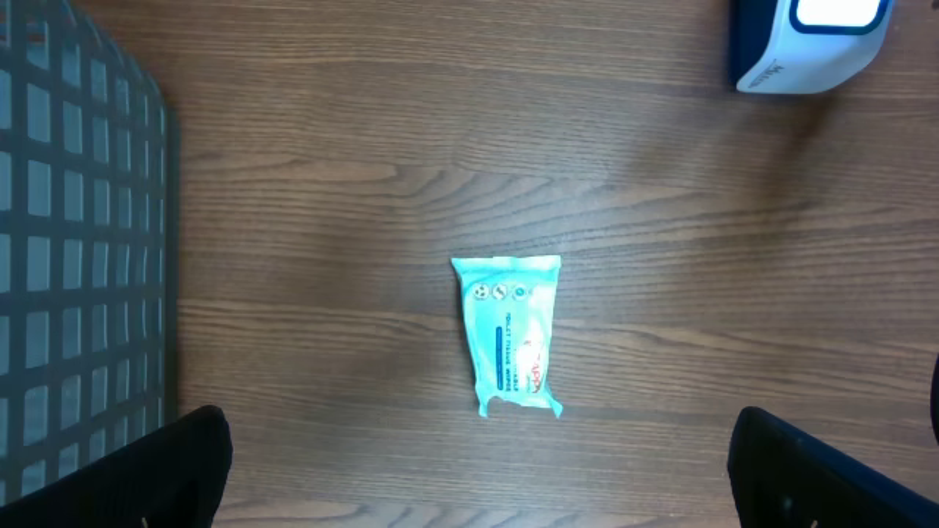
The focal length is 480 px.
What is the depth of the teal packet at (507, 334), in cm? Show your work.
True size ~ 11.5 cm
Endpoints: (506, 256), (508, 400)
Size in the image = sqrt((508 - 506)**2 + (400 - 256)**2) = 144 px
Distance from the camera = focal length * true size / size in the image = 480 * 11.5 / 144 = 38.3 cm
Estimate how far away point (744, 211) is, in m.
0.413
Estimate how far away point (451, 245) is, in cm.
40.2
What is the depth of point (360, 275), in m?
0.399
